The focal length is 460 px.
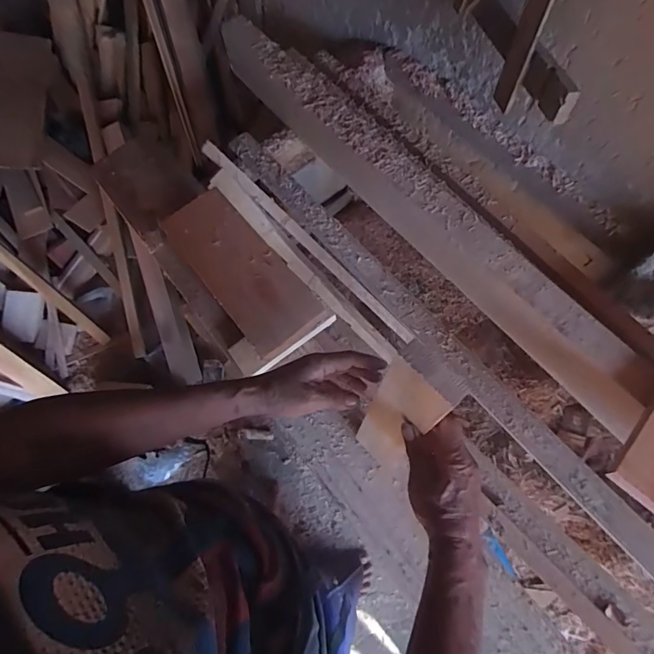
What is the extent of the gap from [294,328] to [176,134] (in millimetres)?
1047

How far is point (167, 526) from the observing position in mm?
373

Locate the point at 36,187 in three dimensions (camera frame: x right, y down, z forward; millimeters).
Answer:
(-889, -425, 1393)

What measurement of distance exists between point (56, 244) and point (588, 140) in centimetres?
149.5

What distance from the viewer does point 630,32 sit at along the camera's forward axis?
64.2cm

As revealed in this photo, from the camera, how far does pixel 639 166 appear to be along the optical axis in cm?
75.0

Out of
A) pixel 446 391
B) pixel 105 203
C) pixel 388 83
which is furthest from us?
pixel 105 203

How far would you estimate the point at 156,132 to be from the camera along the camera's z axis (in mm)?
1458

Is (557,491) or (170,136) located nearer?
(557,491)

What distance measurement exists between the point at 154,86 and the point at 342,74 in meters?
0.689

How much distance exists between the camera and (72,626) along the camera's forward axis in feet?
0.738

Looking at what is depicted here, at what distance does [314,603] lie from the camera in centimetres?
47.2

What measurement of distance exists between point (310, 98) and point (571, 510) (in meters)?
1.130

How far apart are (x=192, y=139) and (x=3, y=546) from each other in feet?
4.758

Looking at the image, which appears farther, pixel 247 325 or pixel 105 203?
pixel 105 203

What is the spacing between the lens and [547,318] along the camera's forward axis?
2.448 feet

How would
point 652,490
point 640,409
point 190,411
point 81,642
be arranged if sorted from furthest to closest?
point 640,409
point 652,490
point 190,411
point 81,642

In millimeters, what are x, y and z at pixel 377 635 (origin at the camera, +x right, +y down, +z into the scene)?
(132, 802, 1185)

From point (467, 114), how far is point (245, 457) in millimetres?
1074

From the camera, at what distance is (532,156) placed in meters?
0.892

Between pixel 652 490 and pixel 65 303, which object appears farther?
pixel 65 303

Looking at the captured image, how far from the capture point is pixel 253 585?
16.00 inches

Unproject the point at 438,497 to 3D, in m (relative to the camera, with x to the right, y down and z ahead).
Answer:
(0.109, 0.167, 0.448)
